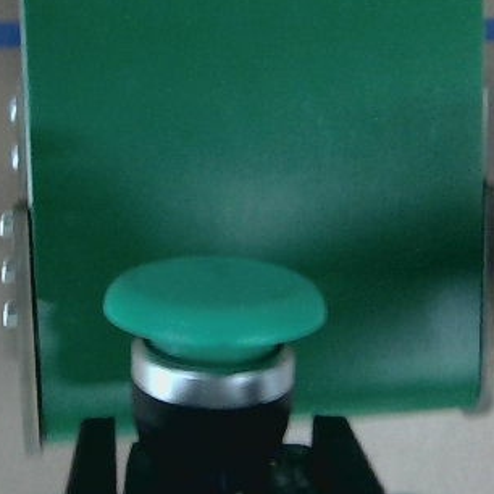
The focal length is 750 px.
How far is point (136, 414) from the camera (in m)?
0.137
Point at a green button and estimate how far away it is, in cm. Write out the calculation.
Pixel: (202, 309)
Edges: (105, 310), (325, 310)
Apparent size = 325 − 105 = 220 px
Real size ≈ 3.9 cm
Depth = focal length × real size / apparent size = 750 × 3.9 / 220 = 13.3 cm
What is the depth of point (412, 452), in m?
0.333
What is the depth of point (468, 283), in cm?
25.0
